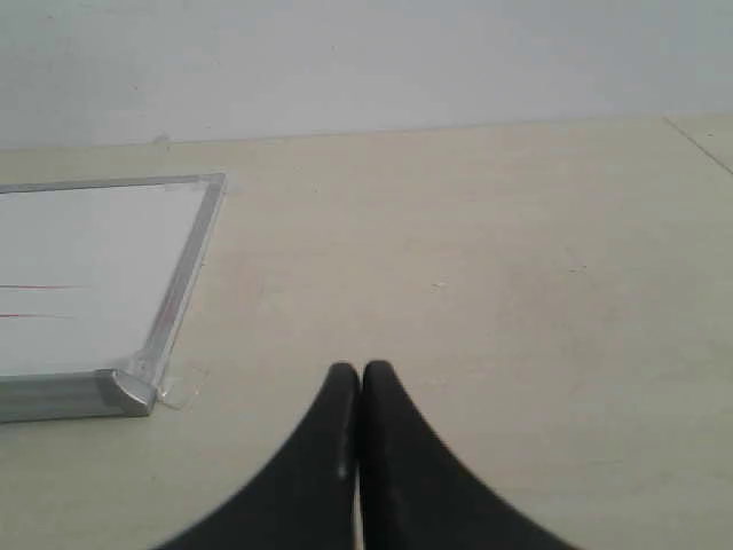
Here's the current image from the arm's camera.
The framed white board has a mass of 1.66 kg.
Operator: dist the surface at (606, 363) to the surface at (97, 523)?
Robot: It's about 0.292 meters.
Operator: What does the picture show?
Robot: A mostly bare, light wooden surface with a grey-framed white board at the left and dark gripper fingers at the bottom.
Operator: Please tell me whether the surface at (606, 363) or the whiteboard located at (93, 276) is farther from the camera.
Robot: The whiteboard located at (93, 276), I'd say.
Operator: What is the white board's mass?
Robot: 1.66 kg
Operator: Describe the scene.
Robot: A pale wooden surface stretches across most of the view, with a plain light grey wall behind it. On the left lies part of a white board with a grey frame and two thin red lines on it. The dark tips of a gripper point in from the bottom edge.
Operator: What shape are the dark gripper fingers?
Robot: Tapered, narrowing towards the tips
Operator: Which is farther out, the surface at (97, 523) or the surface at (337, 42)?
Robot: It would be the surface at (337, 42).
